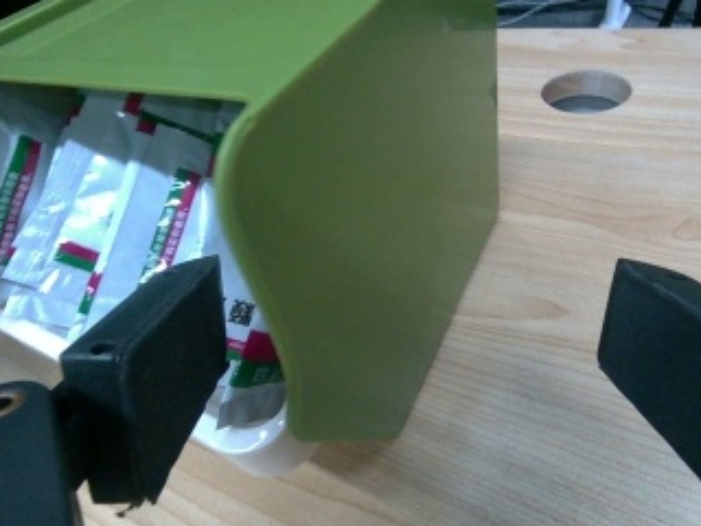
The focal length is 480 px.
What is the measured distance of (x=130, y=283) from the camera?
14.1 centimetres

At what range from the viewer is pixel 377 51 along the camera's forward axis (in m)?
0.097

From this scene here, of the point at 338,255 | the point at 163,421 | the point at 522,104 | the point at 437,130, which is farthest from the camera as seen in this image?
the point at 522,104

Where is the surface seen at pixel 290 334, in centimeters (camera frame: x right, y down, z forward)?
(-1.1, 1.3, 9.1)

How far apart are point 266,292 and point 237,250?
10mm

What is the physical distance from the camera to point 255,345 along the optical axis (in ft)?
0.356

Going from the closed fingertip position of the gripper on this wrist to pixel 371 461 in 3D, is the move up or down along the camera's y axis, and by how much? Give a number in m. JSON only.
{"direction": "down", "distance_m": 0.061}

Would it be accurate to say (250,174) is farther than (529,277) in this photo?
No

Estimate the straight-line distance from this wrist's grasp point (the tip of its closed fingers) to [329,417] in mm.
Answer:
35

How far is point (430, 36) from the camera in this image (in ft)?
0.391

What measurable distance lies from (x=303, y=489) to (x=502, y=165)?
18.3 centimetres

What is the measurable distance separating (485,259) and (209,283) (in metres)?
0.152

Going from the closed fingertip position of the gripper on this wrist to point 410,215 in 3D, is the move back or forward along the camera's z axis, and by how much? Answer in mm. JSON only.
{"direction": "forward", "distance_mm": 19}

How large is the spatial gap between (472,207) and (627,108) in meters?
0.143

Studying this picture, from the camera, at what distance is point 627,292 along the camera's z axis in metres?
0.082

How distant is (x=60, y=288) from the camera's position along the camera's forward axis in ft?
0.497

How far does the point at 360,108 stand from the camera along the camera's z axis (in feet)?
0.316

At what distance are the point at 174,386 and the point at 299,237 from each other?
32 mm

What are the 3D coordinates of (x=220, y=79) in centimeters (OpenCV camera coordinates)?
(-2.3, -3.2, 8.4)

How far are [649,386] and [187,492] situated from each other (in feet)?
0.504

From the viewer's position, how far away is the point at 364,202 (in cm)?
10.6

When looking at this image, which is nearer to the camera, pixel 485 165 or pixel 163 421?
pixel 163 421

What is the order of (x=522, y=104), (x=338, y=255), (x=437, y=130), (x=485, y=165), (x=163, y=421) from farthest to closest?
(x=522, y=104) → (x=485, y=165) → (x=437, y=130) → (x=338, y=255) → (x=163, y=421)

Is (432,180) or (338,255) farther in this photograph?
(432,180)

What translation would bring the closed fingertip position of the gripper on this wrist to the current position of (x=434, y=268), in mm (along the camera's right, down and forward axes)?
(16, -5, 46)

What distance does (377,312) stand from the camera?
12.4 cm

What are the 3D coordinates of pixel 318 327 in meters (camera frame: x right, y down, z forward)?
(-0.007, 0.013, 0.100)
